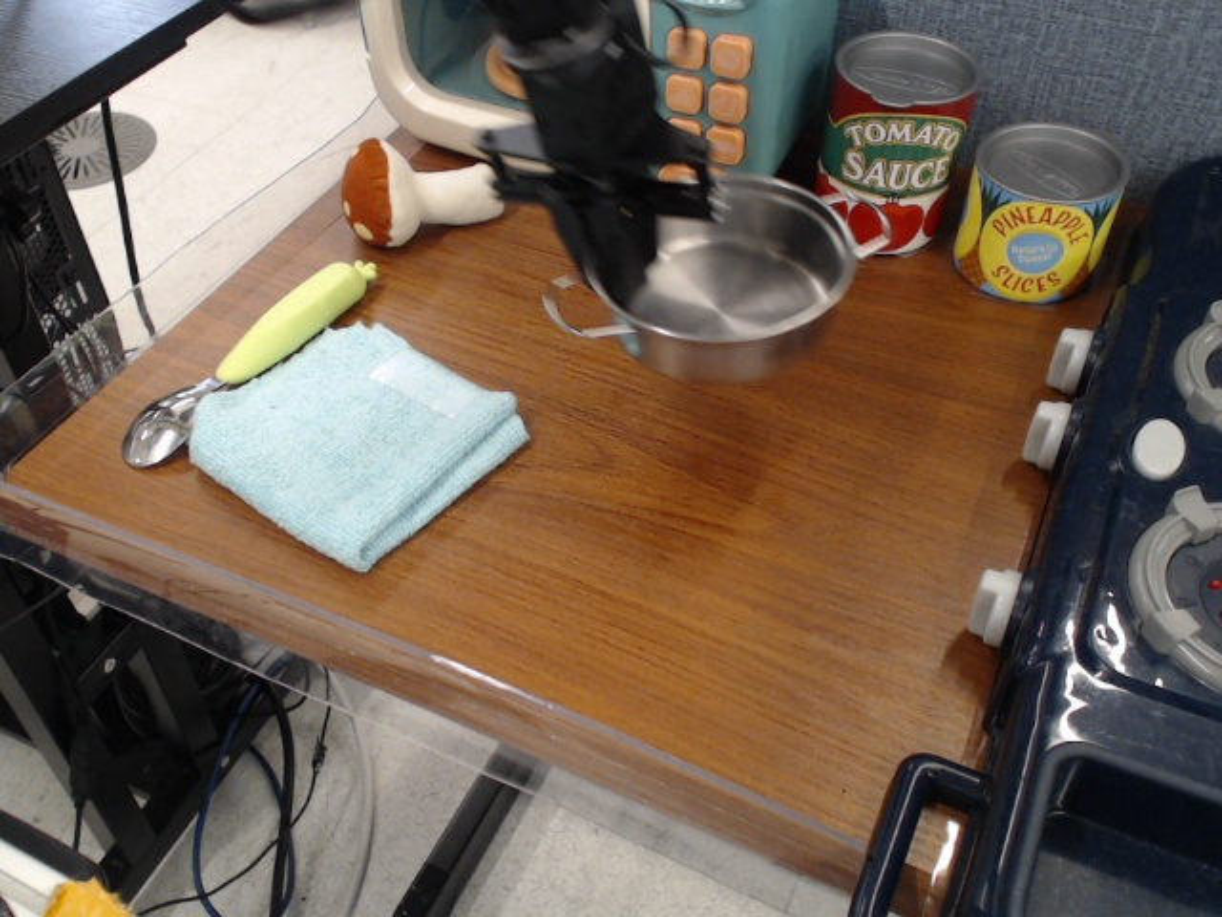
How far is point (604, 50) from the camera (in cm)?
40.8
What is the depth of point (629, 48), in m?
0.422
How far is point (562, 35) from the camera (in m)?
0.393
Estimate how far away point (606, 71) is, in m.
0.412
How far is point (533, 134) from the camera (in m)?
0.449
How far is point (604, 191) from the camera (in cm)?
44.5
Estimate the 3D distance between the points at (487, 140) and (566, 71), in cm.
6.5
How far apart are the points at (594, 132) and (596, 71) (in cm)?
2.1
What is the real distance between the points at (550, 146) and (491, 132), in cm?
4.0
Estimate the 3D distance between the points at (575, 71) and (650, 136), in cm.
4.1
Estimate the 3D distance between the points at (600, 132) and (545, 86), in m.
0.025
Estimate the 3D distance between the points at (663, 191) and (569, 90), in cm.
5.2
